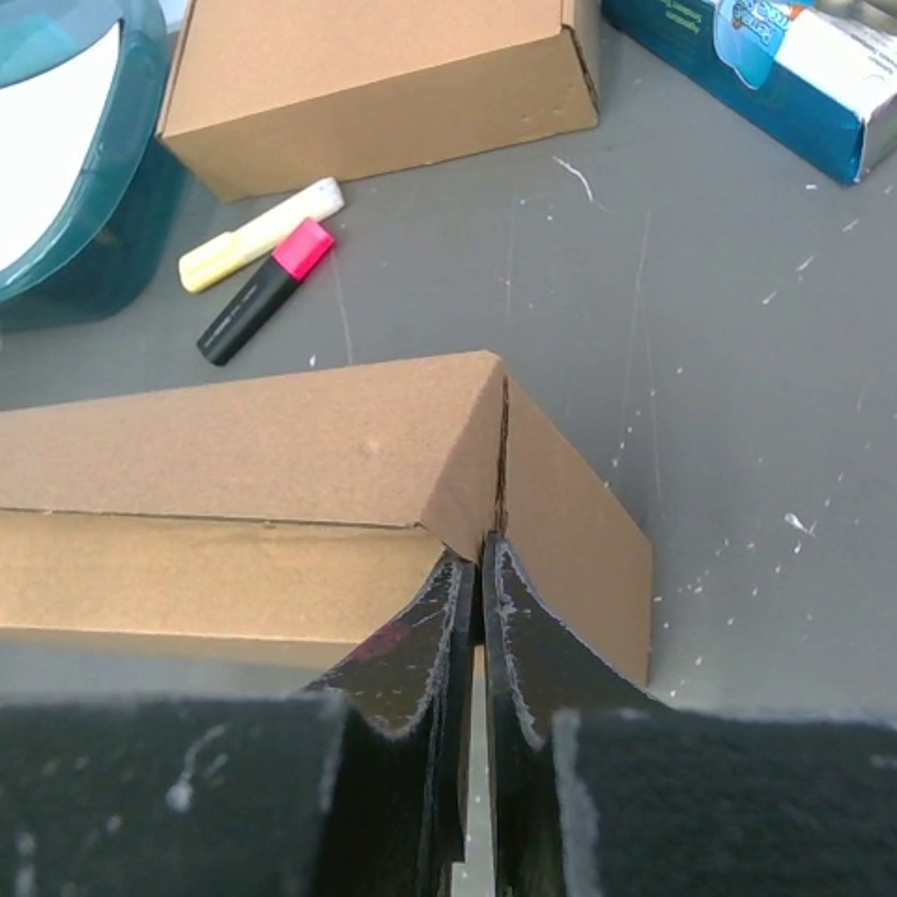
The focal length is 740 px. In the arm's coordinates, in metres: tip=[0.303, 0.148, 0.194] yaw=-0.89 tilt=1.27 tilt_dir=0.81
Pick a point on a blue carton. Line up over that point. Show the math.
Blue carton: pixel (834, 79)
Where the gripper would land: (482, 554)
Error right in the picture ~ 0.107 m
Error up in the picture ~ 0.230 m
Picture right, in the arm's axes = (cos(yaw), sin(yaw)) = (cos(-0.89), sin(-0.89)) = (0.629, -0.777)
Picture up, in the arm's axes = (-sin(yaw), cos(yaw)) = (0.777, 0.629)
Move = error right * picture right + error up * picture up = 0.107 * (0.629, -0.777) + 0.230 * (0.777, 0.629) = (0.246, 0.062) m
Goal = tip + move = (0.303, 0.148) + (0.246, 0.062) = (0.549, 0.210) m
Distance to move = sqrt(0.246**2 + 0.062**2) = 0.254 m
Lined up before the move (within 0.02 m)? 0.254 >= 0.02, so no
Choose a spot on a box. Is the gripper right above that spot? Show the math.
Box: pixel (299, 92)
Where the gripper would land: (482, 554)
Error right in the picture ~ -0.158 m
Error up in the picture ~ 0.301 m
Picture right, in the arm's axes = (cos(yaw), sin(yaw)) = (cos(-0.89), sin(-0.89)) = (0.629, -0.777)
Picture up, in the arm's axes = (-sin(yaw), cos(yaw)) = (0.777, 0.629)
Move = error right * picture right + error up * picture up = -0.158 * (0.629, -0.777) + 0.301 * (0.777, 0.629) = (0.134, 0.312) m
Goal = tip + move = (0.303, 0.148) + (0.134, 0.312) = (0.437, 0.460) m
Distance to move = sqrt(0.134**2 + 0.312**2) = 0.340 m
Lined up (within 0.02 m)? 0.340 >= 0.02, so no
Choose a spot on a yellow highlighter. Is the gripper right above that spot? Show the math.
Yellow highlighter: pixel (221, 256)
Where the gripper would land: (482, 554)
Error right in the picture ~ -0.244 m
Error up in the picture ~ 0.245 m
Picture right, in the arm's axes = (cos(yaw), sin(yaw)) = (cos(-0.89), sin(-0.89)) = (0.629, -0.777)
Picture up, in the arm's axes = (-sin(yaw), cos(yaw)) = (0.777, 0.629)
Move = error right * picture right + error up * picture up = -0.244 * (0.629, -0.777) + 0.245 * (0.777, 0.629) = (0.037, 0.344) m
Goal = tip + move = (0.303, 0.148) + (0.037, 0.344) = (0.340, 0.492) m
Distance to move = sqrt(0.037**2 + 0.344**2) = 0.346 m
Lined up (within 0.02 m)? 0.346 >= 0.02, so no
